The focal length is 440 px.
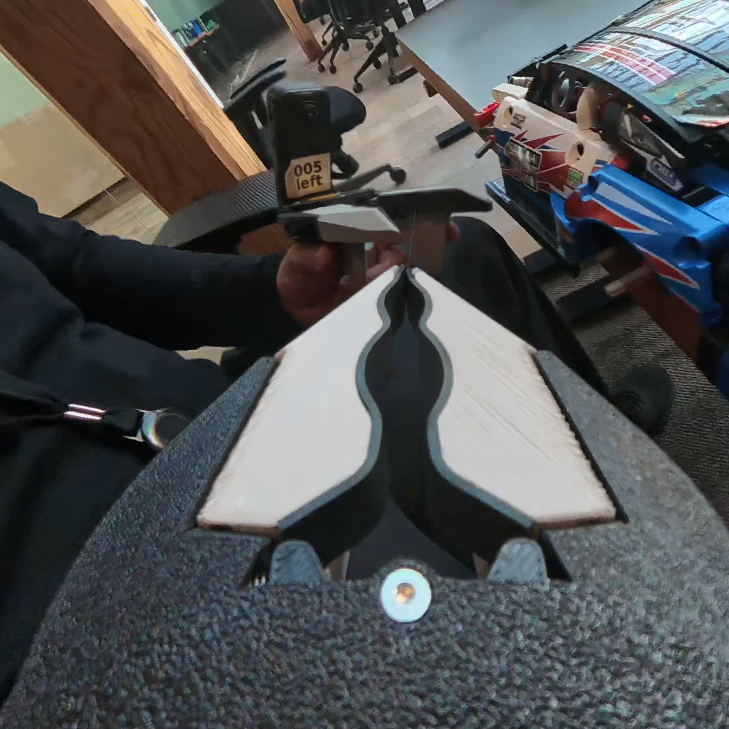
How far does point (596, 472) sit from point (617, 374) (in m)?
0.90

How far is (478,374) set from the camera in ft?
0.29

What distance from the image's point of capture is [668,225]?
0.370 feet

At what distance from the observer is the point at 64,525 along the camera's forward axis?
0.25 metres

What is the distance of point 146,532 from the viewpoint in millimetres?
69

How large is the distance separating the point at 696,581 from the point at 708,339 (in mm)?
91

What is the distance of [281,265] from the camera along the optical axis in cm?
33.8

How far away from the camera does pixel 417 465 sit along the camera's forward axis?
217 millimetres

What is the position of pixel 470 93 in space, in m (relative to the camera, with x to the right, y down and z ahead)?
(0.094, -0.237, 0.344)

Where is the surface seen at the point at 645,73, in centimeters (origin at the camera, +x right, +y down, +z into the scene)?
(9.4, -9.7, 12.4)

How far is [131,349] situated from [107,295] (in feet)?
0.38

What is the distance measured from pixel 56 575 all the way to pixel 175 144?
74.2 centimetres

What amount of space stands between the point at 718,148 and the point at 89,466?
312 millimetres

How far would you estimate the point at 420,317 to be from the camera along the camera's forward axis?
11.8 cm

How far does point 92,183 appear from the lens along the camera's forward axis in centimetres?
359.0

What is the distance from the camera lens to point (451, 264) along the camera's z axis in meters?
0.36

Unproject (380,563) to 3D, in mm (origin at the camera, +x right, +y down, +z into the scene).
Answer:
(10, 86, 206)
